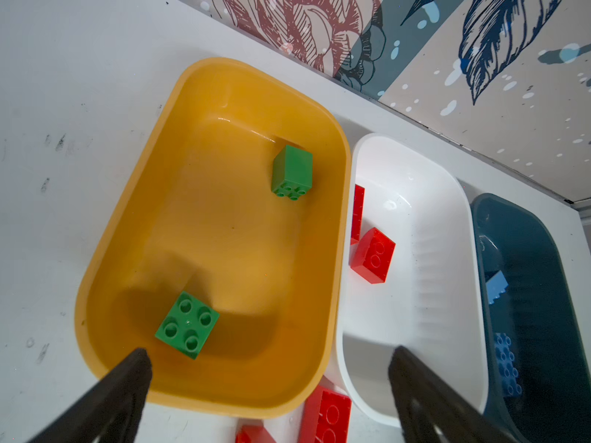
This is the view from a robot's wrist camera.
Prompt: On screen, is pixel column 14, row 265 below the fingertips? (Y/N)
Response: N.

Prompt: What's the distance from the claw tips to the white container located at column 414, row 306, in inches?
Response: Right now, the white container located at column 414, row 306 is 10.6 inches from the gripper tips.

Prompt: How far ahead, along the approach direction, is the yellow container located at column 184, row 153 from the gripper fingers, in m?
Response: Only counting the approach direction, the yellow container located at column 184, row 153 is forward of the fingertip plane by 0.183 meters.

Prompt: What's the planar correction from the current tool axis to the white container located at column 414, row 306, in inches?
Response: To line the gripper up with the white container located at column 414, row 306 in its own frame, it should move 6.9 inches right and 5.3 inches down.

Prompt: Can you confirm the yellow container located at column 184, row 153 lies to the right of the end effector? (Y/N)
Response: N.

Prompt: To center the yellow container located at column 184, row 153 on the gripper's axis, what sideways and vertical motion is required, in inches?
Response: To center the yellow container located at column 184, row 153 on the tool axis, the gripper moves 3.1 inches left and 1.2 inches up.

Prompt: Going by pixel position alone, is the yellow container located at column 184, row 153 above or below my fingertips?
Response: The yellow container located at column 184, row 153 appears above the fingertips in the frame.

